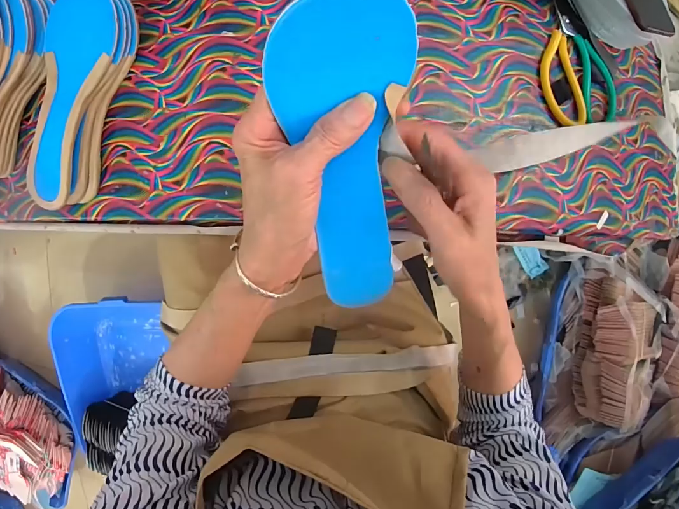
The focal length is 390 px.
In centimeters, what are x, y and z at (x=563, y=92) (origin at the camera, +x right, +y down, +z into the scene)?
(24.4, -15.7, 33.2)

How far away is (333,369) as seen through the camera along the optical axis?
416 millimetres

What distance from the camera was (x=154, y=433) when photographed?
0.272 metres

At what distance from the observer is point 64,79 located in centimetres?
27.5

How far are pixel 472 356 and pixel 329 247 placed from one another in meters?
0.179

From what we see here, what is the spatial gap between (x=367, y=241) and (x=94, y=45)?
289mm

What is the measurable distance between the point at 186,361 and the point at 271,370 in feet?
0.442

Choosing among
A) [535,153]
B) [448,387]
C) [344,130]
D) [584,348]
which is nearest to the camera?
[344,130]

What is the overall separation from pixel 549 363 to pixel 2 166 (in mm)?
1180

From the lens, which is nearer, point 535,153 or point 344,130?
point 344,130

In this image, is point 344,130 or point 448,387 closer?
point 344,130

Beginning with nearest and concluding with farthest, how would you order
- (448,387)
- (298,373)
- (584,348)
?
(298,373)
(448,387)
(584,348)

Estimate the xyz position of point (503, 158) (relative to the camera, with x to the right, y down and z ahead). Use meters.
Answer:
(0.145, -0.078, 0.309)

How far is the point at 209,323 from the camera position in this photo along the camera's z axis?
0.283m

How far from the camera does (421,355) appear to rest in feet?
1.464

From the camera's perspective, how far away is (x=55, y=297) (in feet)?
3.340

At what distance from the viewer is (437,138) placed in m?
0.224

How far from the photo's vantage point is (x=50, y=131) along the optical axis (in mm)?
279

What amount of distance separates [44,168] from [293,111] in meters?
0.255

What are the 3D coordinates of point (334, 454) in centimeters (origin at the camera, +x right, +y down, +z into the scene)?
(0.4, 15.8, 28.3)

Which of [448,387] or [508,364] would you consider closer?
[508,364]

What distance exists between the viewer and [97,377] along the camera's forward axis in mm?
994

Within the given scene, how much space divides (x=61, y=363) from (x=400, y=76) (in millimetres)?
1142
